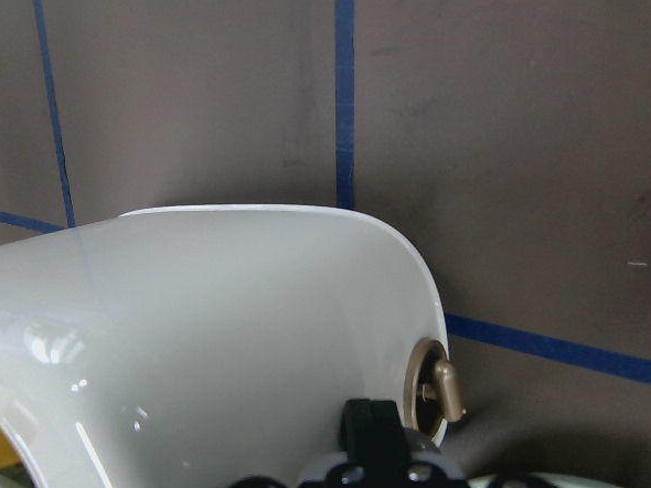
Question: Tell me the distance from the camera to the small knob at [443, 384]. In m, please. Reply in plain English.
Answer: The distance from the camera to the small knob at [443, 384] comes out to 0.191 m.

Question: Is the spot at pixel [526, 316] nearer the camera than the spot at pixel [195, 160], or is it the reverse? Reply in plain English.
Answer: The nearer to the camera, of the spot at pixel [526, 316] and the spot at pixel [195, 160], is the spot at pixel [526, 316].

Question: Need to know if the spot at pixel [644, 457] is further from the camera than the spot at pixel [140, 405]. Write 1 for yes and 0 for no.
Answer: 1

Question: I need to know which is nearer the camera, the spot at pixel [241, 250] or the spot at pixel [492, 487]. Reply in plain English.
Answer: Between the spot at pixel [241, 250] and the spot at pixel [492, 487], the one that comes first in depth is the spot at pixel [492, 487].

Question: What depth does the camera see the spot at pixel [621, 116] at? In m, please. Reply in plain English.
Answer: The z-distance from the camera to the spot at pixel [621, 116] is 0.178 m.

